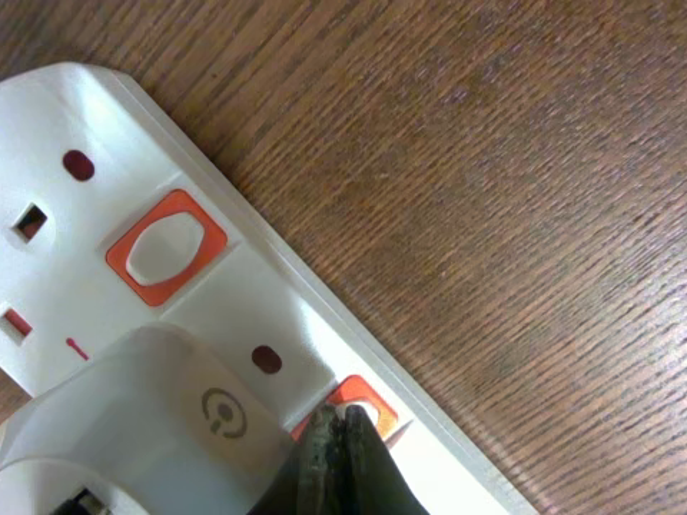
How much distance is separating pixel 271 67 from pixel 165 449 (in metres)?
0.084

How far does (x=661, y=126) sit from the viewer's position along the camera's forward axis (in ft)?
0.332

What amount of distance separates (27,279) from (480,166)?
0.106 metres

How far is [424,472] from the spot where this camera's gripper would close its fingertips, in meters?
0.024

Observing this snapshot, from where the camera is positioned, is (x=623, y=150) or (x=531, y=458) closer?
(x=623, y=150)

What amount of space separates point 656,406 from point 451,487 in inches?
2.27

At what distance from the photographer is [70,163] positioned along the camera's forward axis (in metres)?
0.097

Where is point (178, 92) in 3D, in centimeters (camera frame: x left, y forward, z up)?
(4.0, 11.3, 4.1)

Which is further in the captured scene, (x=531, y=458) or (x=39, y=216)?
(x=531, y=458)

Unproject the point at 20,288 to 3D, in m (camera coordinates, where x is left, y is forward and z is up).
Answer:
(0.073, 0.104, -0.007)

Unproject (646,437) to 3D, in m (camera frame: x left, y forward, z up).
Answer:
(-0.078, 0.119, -0.046)

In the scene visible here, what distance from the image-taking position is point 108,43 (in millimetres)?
112

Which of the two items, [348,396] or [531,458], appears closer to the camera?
[348,396]

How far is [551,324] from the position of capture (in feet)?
0.376

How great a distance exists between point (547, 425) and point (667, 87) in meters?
0.085

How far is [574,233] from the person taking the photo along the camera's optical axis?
0.109 meters

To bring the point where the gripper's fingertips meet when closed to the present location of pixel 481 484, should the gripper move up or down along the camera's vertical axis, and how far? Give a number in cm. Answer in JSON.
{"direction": "down", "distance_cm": 1.7}

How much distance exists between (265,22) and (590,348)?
11.1 cm

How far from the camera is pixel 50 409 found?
3.01 inches

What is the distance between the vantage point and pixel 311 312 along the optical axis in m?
0.101

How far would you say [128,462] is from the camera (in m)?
0.069

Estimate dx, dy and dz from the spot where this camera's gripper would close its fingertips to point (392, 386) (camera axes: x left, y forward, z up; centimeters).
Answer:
(-1.2, 1.0, 0.5)

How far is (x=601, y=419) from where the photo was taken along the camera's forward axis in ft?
0.391

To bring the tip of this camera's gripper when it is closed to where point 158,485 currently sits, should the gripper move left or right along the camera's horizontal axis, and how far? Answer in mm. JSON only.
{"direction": "left", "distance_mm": 27}

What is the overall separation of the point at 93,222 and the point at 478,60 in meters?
0.091
